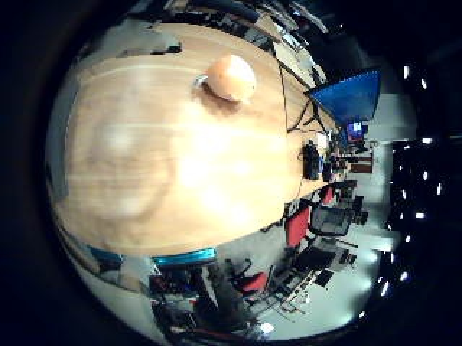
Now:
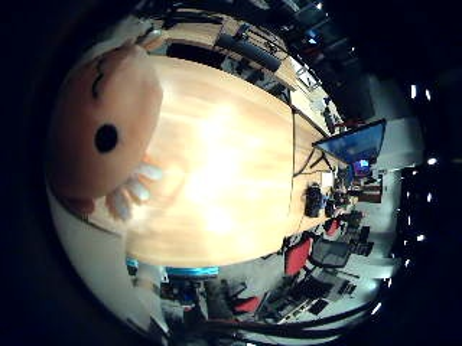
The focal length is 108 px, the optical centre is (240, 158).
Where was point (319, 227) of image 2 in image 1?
[315, 195]
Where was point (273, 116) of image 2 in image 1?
[257, 62]
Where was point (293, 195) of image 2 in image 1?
[290, 154]
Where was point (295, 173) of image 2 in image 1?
[289, 128]
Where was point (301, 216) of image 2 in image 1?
[300, 179]
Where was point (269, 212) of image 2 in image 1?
[265, 171]
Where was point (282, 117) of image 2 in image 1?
[267, 65]
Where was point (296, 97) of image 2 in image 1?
[281, 51]
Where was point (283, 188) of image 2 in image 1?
[278, 141]
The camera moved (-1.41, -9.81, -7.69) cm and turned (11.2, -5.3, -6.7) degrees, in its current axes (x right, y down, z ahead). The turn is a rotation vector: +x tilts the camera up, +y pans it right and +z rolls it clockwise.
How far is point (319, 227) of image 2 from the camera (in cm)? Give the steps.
Match in image 1: (315, 195)
Lens distortion: too large to triangulate
Estimated depth ≈ 174.3 cm
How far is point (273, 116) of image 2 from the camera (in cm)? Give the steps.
Match in image 1: (257, 62)
Lens distortion: too large to triangulate
Estimated depth ≈ 46.4 cm
